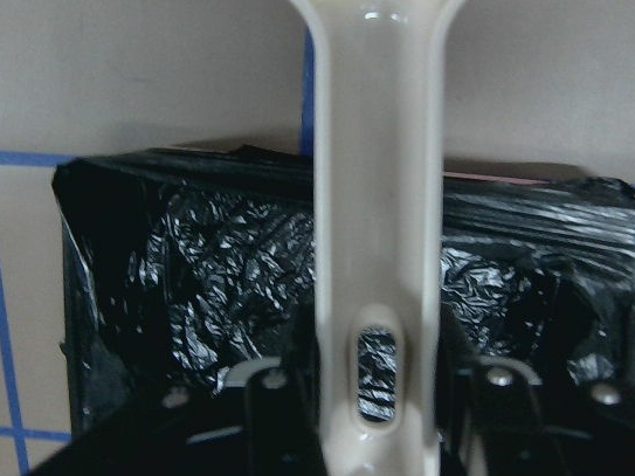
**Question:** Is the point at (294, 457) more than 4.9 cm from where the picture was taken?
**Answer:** Yes.

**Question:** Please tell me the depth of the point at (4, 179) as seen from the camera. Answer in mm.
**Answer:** It's about 405 mm away.

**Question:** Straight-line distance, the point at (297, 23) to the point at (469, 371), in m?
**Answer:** roughly 0.295 m

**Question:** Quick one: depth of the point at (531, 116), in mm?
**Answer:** Looks like 352 mm.

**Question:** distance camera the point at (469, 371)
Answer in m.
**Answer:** It's 0.115 m away.

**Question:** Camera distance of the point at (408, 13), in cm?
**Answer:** About 14.2 cm.

